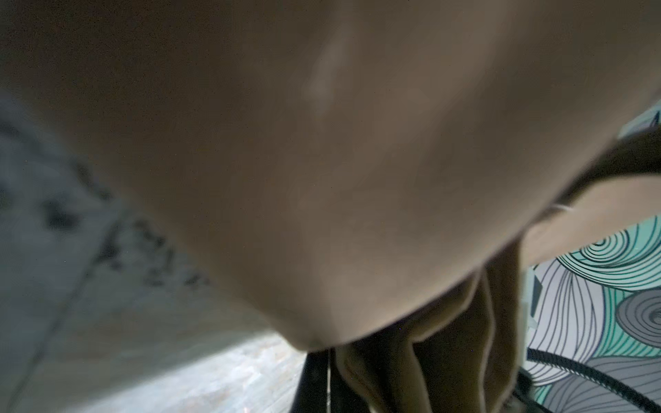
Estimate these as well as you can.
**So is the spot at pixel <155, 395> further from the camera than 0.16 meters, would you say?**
no

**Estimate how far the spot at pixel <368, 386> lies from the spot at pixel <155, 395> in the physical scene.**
approx. 0.07 meters

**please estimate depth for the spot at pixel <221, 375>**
approx. 0.09 meters

